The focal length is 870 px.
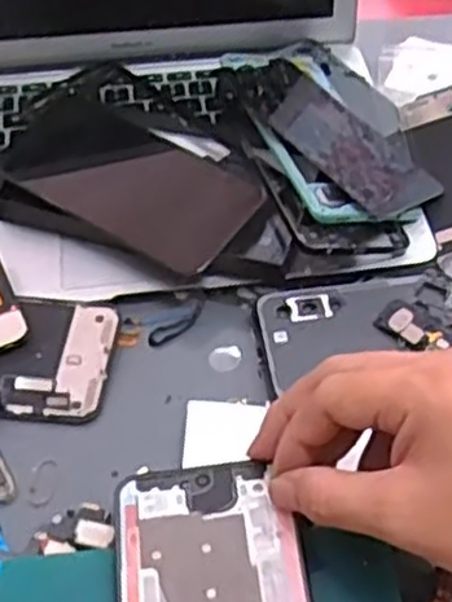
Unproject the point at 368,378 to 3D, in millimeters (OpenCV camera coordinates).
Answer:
(57, 31, 342)

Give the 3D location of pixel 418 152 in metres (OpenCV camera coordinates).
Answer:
(0.122, -0.094, 0.547)

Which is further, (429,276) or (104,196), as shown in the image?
(104,196)

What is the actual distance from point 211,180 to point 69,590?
0.839 feet

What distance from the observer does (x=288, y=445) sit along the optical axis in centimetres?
37.1

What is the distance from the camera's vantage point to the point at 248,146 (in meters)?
0.528

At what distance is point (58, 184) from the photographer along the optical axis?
531 mm

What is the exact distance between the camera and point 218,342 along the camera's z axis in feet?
1.553

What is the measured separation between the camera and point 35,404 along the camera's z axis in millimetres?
445

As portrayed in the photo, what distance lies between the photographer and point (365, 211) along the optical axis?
0.491 meters

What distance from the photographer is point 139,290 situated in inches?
19.42

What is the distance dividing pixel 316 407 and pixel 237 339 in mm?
122

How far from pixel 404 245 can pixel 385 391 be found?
0.617ft

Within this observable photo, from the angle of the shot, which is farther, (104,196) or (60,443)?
(104,196)

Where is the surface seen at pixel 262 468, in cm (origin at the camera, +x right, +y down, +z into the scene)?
(1.7, 7.6, 39.2)

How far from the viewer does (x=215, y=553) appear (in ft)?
1.205

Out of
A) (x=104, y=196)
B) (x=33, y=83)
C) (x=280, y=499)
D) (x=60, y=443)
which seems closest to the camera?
(x=280, y=499)

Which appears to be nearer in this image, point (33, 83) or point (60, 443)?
point (60, 443)

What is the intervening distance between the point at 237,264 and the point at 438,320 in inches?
4.60

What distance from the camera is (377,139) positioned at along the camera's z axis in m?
0.548

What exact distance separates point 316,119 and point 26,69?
0.222m

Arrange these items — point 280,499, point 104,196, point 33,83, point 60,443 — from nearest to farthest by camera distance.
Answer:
point 280,499, point 60,443, point 104,196, point 33,83

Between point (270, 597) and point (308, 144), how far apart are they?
277mm
